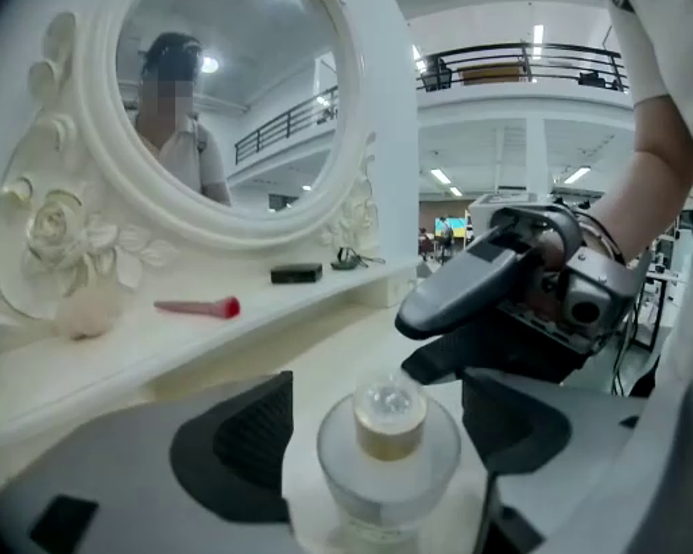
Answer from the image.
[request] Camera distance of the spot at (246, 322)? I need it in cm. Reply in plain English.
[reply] The camera sees the spot at (246, 322) at a depth of 16 centimeters.
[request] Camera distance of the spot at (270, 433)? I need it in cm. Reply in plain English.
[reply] The camera sees the spot at (270, 433) at a depth of 7 centimeters.
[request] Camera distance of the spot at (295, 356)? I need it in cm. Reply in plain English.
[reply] The camera sees the spot at (295, 356) at a depth of 26 centimeters.
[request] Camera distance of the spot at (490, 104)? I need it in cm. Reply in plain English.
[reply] The camera sees the spot at (490, 104) at a depth of 166 centimeters.
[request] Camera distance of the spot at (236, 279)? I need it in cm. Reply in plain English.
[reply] The camera sees the spot at (236, 279) at a depth of 26 centimeters.
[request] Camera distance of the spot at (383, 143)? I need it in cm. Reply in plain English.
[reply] The camera sees the spot at (383, 143) at a depth of 53 centimeters.
